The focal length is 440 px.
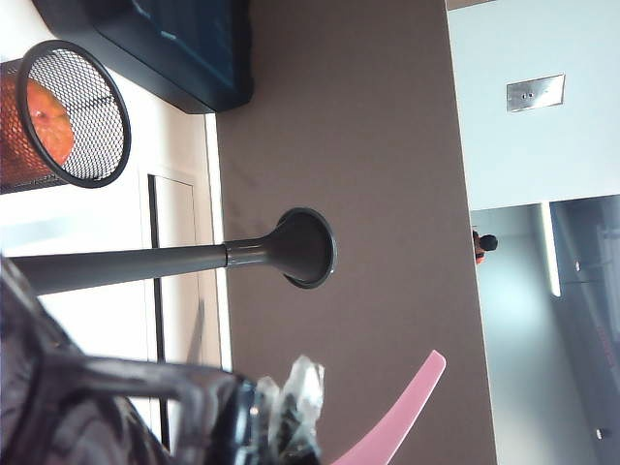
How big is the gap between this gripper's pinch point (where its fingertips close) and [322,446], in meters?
0.512

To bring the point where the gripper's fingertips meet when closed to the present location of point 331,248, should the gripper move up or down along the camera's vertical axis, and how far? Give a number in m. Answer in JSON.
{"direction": "up", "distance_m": 0.026}

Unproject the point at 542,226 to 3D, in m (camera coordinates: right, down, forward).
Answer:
(2.187, -0.046, 4.257)

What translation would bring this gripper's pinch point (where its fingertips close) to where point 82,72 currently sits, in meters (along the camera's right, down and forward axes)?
(-0.146, -0.143, 0.199)

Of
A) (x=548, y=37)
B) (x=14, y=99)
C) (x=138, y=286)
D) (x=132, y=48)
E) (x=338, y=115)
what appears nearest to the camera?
(x=14, y=99)

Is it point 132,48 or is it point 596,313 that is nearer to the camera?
point 132,48

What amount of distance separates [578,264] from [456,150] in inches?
169.78

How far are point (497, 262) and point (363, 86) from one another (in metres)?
4.243

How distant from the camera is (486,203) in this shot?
212.8 centimetres

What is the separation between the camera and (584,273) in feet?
13.579

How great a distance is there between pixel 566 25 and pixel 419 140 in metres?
1.651

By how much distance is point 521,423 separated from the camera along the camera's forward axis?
4266 mm

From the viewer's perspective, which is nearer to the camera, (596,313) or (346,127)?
(346,127)

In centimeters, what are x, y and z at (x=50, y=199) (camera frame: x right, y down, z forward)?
(-22.2, -2.7, 37.1)

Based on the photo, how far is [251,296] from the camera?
1.969ft

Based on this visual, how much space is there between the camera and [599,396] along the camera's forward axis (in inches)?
160.14

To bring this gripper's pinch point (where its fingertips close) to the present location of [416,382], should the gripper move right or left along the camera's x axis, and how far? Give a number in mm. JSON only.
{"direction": "right", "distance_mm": 94}

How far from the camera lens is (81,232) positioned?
1.311 feet

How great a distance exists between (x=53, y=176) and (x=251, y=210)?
341 mm

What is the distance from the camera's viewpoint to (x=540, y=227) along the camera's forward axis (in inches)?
167.88

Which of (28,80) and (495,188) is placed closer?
(28,80)

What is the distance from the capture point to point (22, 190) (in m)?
0.284

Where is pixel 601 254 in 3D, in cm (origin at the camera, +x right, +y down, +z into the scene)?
(263.2, 21.4, 407.9)

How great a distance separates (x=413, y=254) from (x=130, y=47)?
0.371 m

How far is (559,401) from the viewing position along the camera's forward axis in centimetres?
417.3

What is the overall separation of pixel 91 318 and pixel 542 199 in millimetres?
2095

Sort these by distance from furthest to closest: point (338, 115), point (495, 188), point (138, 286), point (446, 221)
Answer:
point (495, 188) → point (338, 115) → point (446, 221) → point (138, 286)
